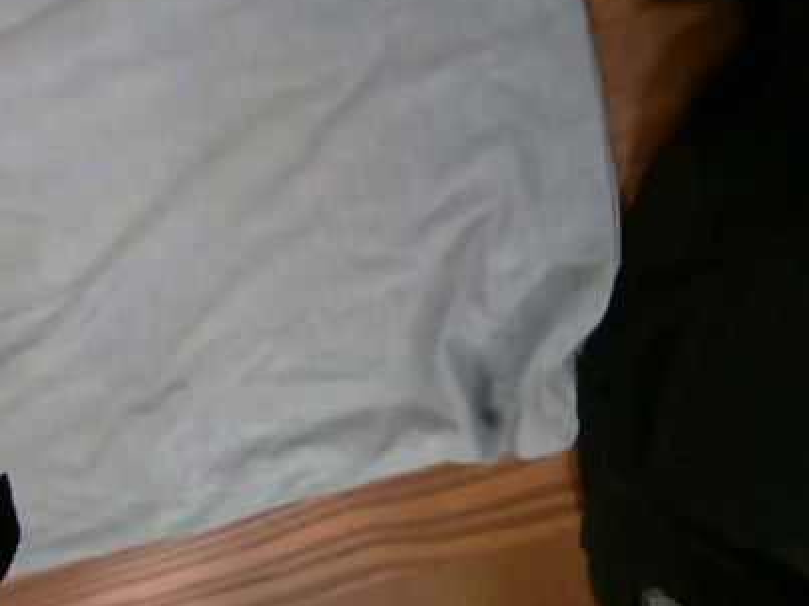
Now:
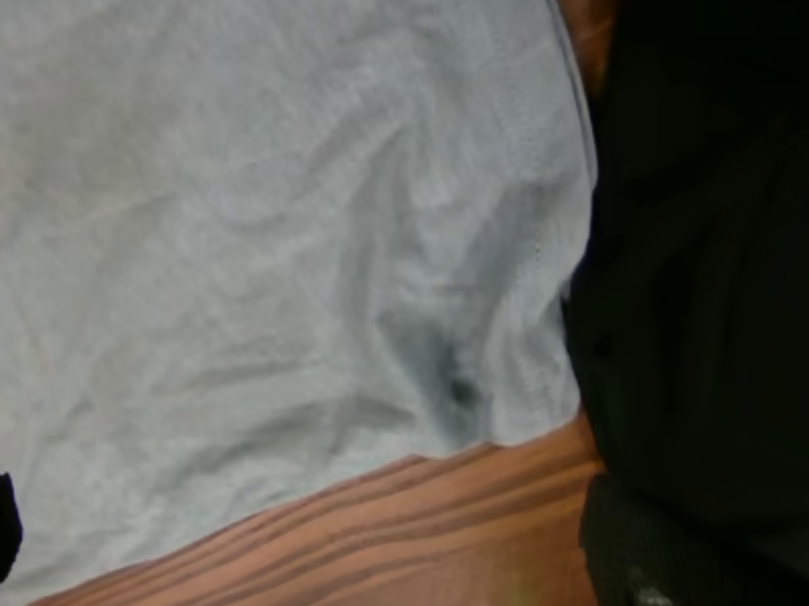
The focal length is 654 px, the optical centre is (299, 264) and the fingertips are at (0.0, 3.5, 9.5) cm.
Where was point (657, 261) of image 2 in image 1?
[651, 333]
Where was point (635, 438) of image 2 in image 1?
[612, 469]
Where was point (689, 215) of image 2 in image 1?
[677, 304]
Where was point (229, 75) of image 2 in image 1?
[378, 149]
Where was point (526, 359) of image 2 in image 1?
[548, 392]
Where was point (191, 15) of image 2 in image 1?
[365, 104]
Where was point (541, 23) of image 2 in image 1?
[599, 160]
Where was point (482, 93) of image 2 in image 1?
[551, 198]
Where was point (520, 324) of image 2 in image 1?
[548, 365]
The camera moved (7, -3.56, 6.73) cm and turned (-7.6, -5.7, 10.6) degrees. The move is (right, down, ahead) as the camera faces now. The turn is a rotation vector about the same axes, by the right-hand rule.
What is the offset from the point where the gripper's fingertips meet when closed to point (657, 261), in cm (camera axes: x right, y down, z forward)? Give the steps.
Match in image 1: (651, 333)
Lens distortion: small
Without the rotation = (651, 333) rotated by (7.6, 5.7, -10.6) degrees = (739, 172)
Disparity in y = 172 − 261 = -89 px
Pixels from centre = 172 − 264 = -92 px
Depth = (focal length × move down − pixels from centre × move ahead) ÷ disparity = (654 × (-3.56) − (-92) × 6.73) ÷ (-89) = (-2328.24 − (-619.16)) ÷ (-89) = -1709.08 ÷ (-89) = 19.2 cm
Right of the camera = (x − centre x) × depth ÷ focal length = (657 − 299) × 19.2 ÷ 654 = 10.5 cm
Down from the camera = (y − centre y) × depth ÷ focal length = (261 − 264) × 19.2 ÷ 654 = -0.1 cm
Offset = (right, down, depth) − fingertips = (10.5, -0.1, 19.2) − (0.0, 3.5, 9.5) = (10.5, -3.6, 9.7) cm
Is that point where the fingertips would close? no
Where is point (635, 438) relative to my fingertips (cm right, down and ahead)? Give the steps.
Match in image 1: (612, 469)
Lens distortion: small
Without the rotation = (612, 469) rotated by (7.6, 5.7, -10.6) degrees = (712, 318)
Disparity in y = 318 − 438 = -120 px
Pixels from centre = 318 − 264 = 54 px
Depth = (focal length × move down − pixels from centre × move ahead) ÷ disparity = (654 × (-3.56) − 54 × 6.73) ÷ (-120) = (-2328.24 − 363.42) ÷ (-120) = -2691.66 ÷ (-120) = 22.4 cm
Right of the camera = (x − centre x) × depth ÷ focal length = (635 − 299) × 22.4 ÷ 654 = 11.5 cm
Down from the camera = (y − centre y) × depth ÷ focal length = (438 − 264) × 22.4 ÷ 654 = 6.0 cm
Offset = (right, down, depth) − fingertips = (11.5, 6.0, 22.4) − (0.0, 3.5, 9.5) = (11.5, 2.5, 12.9) cm
Is that point where the fingertips would close? no
